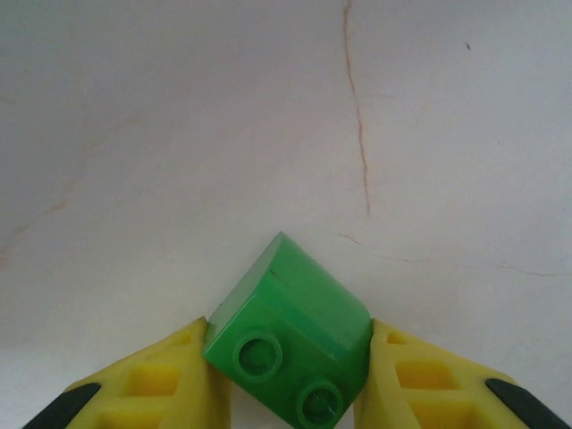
Weighing the green lego @ (295, 322) against point (81, 108) for camera distance, the nearer is the green lego @ (295, 322).
From the viewpoint of this photo, point (196, 203) is 10.0 centimetres away.
Point (256, 403) is at a depth of 10.0 centimetres.
